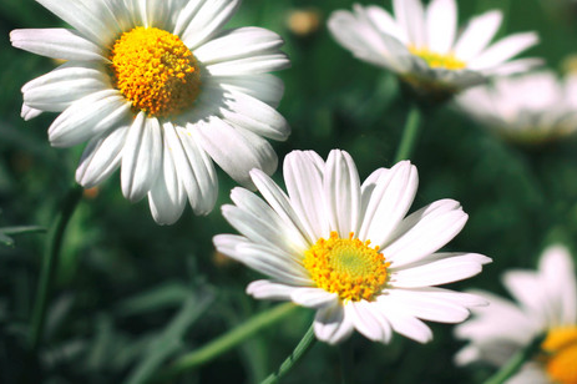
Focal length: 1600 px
What width must the gripper clear to close on the yellow pollen disc at (155, 71), in mm? No need to be exact. about 16 millimeters
So how far is the green plant stem at (51, 263) from the partially visible flower at (156, 75), in mm? No need to be exact. about 38 millimeters
